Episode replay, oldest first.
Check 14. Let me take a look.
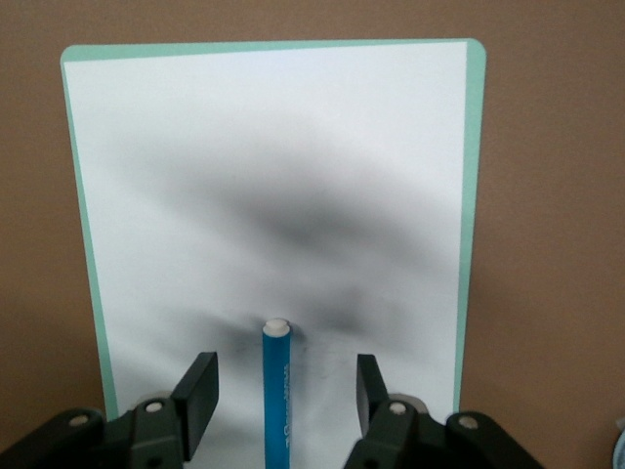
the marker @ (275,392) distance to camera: 215 millimetres
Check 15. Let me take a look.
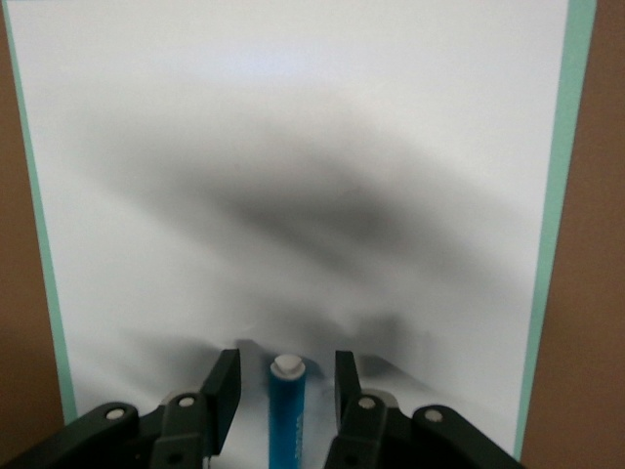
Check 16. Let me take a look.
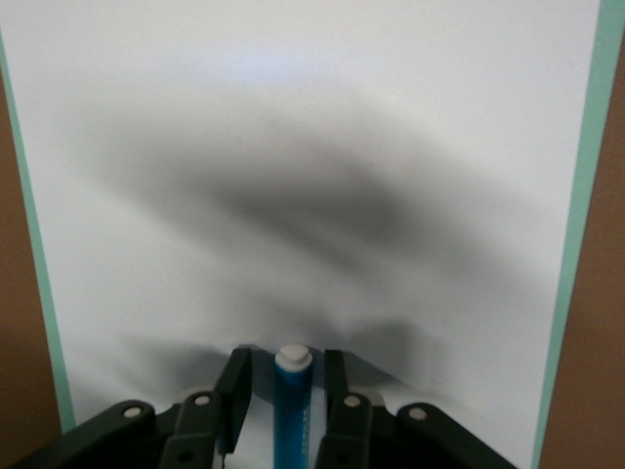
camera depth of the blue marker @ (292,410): 153 millimetres
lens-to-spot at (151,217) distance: 152 millimetres
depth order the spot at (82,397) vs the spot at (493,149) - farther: the spot at (82,397)
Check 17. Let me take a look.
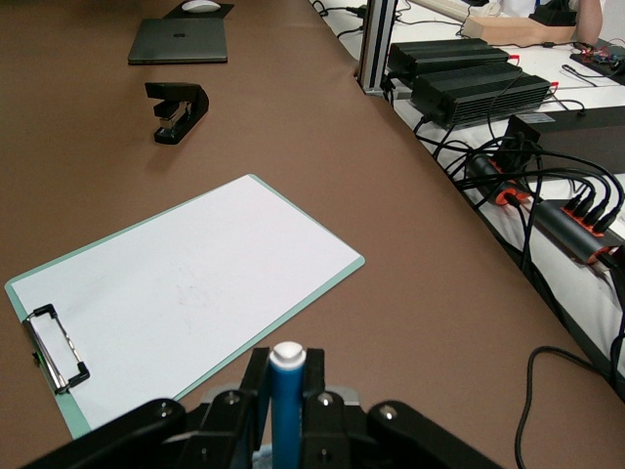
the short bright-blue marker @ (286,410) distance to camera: 151 millimetres
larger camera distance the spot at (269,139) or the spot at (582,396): the spot at (269,139)
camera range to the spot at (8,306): 362 millimetres
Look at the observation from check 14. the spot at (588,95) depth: 195 millimetres
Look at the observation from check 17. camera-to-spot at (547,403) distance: 323 millimetres
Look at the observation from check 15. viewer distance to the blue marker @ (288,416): 161 millimetres
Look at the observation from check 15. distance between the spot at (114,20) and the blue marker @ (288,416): 175 millimetres
